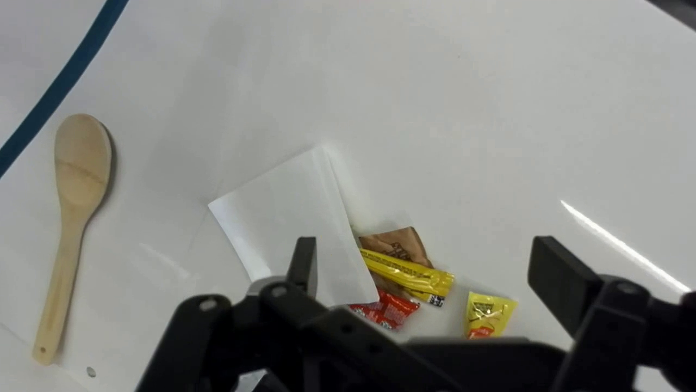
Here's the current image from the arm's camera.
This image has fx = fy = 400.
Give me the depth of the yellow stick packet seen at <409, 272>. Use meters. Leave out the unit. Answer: 0.294
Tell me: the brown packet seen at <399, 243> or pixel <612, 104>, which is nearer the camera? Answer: pixel <612, 104>
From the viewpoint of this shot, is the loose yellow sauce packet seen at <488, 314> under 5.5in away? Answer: no
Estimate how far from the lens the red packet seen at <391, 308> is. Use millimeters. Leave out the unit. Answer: 309
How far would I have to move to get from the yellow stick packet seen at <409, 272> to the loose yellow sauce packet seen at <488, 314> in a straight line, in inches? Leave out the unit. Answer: 2.6
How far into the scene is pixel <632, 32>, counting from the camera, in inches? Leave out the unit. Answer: 9.2
